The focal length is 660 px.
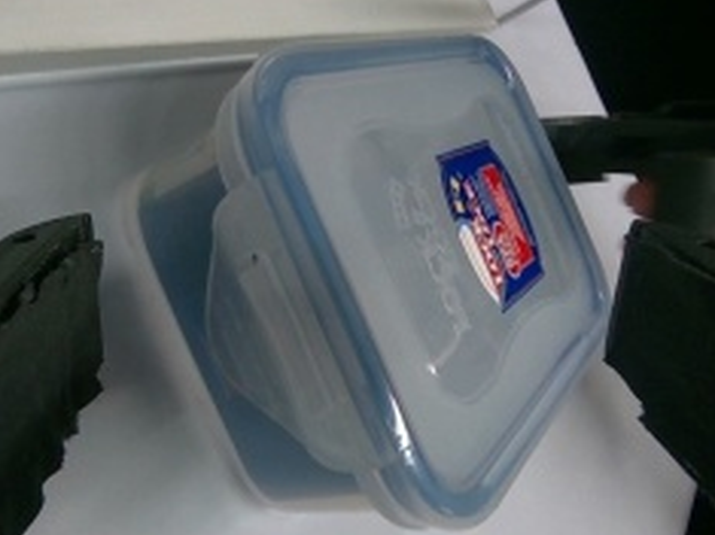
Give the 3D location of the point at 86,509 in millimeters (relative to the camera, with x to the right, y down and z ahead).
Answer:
(-49, 43, 116)

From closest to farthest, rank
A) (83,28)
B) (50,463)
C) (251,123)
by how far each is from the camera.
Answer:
(50,463), (251,123), (83,28)

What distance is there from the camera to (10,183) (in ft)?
0.395

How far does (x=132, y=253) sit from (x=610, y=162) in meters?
0.175

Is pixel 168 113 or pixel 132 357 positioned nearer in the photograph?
pixel 132 357

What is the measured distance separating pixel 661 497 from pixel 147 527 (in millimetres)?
281

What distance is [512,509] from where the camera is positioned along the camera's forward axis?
22.6 cm

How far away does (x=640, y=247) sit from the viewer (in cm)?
9.3

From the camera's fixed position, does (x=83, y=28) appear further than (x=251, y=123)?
Yes

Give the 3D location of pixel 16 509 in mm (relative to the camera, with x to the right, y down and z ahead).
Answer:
(-38, 27, 72)

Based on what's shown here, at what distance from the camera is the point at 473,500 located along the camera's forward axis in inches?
4.75

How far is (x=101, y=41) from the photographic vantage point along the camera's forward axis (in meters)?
0.130

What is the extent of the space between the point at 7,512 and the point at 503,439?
0.093 meters

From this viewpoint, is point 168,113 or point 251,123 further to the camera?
point 168,113

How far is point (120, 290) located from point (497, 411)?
0.080 m

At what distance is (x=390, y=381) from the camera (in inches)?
4.37

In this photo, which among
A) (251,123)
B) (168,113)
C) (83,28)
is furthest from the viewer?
(168,113)

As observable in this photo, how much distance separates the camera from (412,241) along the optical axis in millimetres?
128

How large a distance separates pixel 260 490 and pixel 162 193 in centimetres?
6.7

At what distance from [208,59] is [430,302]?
0.301 feet

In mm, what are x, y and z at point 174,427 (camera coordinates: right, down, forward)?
(-38, 33, 134)

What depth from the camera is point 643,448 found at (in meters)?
0.332

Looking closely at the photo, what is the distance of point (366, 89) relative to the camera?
0.132 m
